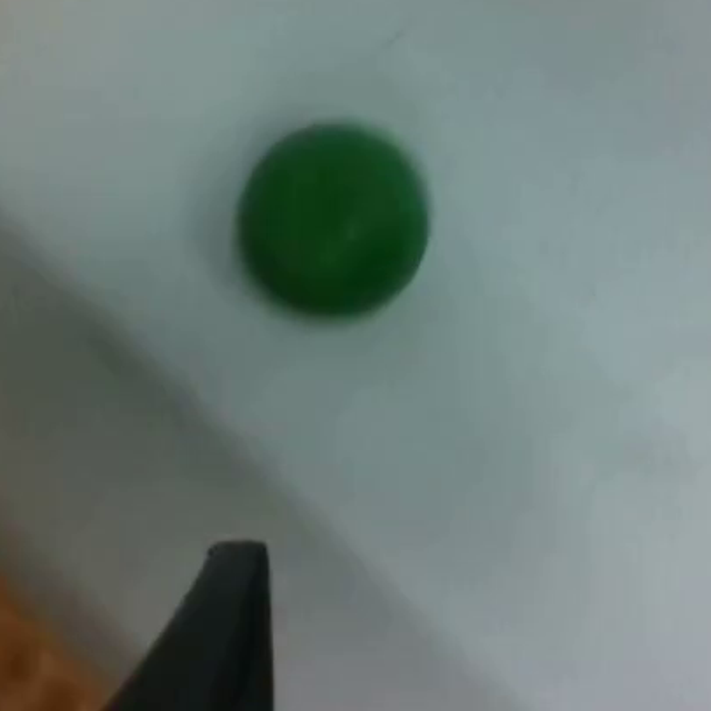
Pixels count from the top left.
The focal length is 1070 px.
The green ball seen at (335, 219) — how wide is it in reality, in centimeters? No need to be exact.
Answer:
4 cm
How far away from the viewer does the green ball seen at (335, 219) sit, in centimeters? No need to be exact.
Answer:
24 cm
